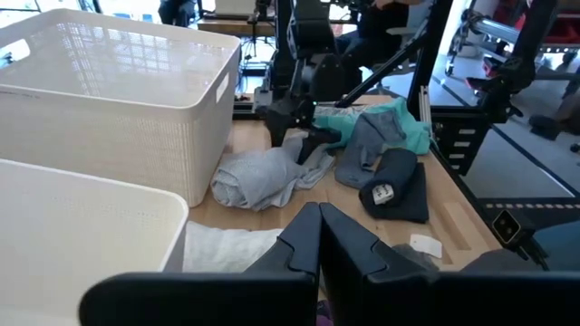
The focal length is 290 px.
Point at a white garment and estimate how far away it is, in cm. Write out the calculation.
Location: (258, 176)
Opposite edges: (265, 151), (283, 206)
Span in pixels = sqrt((283 - 265)^2 + (206 - 151)^2) = 58 px
Actual span ≈ 10.2 cm
Distance = focal length * actual span / span in pixels = 290 * 10.2 / 58 = 51.0 cm
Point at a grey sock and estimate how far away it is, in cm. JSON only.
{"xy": [377, 134], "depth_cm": 64.9}
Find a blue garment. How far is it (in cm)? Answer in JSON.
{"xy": [333, 118], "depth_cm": 66.1}
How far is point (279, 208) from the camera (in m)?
0.528
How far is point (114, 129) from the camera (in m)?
0.394
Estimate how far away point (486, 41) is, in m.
3.329
